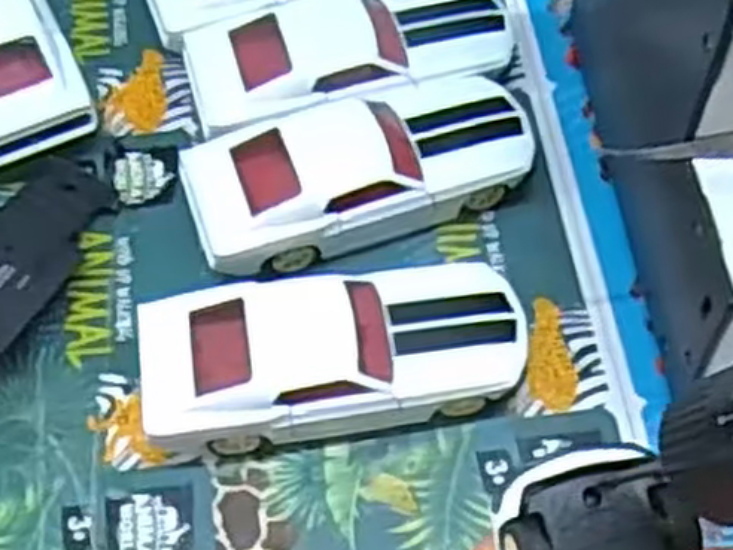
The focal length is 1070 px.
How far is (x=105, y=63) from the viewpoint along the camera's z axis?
1.500ft

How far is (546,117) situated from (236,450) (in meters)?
0.186

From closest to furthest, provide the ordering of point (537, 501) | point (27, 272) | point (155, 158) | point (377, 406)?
1. point (537, 501)
2. point (377, 406)
3. point (27, 272)
4. point (155, 158)

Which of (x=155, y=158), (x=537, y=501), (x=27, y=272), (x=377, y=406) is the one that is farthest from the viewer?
(x=155, y=158)

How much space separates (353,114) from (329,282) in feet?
0.240

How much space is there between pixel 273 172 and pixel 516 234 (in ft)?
0.317

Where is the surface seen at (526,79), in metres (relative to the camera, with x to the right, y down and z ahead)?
(0.067, -0.082, 0.448)

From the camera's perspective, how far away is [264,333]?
0.349 m

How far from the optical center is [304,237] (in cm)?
38.5

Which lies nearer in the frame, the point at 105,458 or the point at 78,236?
the point at 105,458

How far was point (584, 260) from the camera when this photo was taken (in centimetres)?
40.2

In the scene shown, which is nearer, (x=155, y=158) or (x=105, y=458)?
(x=105, y=458)

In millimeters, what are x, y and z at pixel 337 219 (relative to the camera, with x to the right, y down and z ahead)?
(-10, -20, 385)

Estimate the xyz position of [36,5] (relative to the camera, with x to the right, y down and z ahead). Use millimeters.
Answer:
(-133, -109, 434)

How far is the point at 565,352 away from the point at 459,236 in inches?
2.44

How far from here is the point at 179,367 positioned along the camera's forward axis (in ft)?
1.156

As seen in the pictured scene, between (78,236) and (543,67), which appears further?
(543,67)

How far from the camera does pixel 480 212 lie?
0.409 m

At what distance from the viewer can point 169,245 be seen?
412 mm

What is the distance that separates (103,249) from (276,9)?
0.116m

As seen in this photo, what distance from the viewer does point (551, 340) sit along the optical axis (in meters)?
0.385

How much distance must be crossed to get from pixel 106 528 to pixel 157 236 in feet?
0.380

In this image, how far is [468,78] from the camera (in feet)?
1.382
